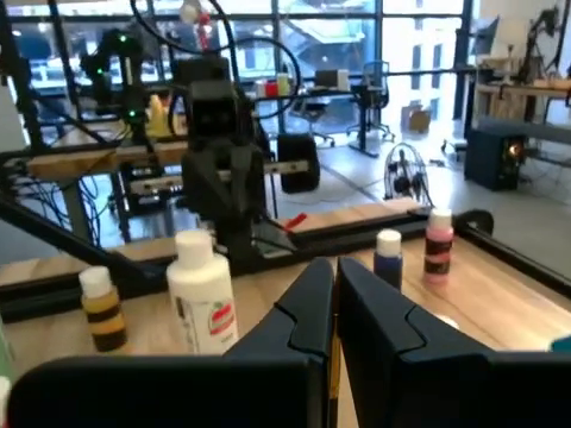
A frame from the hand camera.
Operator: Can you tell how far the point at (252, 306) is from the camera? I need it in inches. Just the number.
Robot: 19.4
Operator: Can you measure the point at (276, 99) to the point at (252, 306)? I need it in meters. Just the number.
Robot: 3.383
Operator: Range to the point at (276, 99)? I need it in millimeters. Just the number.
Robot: 3658
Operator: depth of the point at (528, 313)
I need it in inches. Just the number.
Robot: 17.3
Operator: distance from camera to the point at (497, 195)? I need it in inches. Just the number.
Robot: 122.2
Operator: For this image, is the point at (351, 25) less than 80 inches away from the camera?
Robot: Nope.
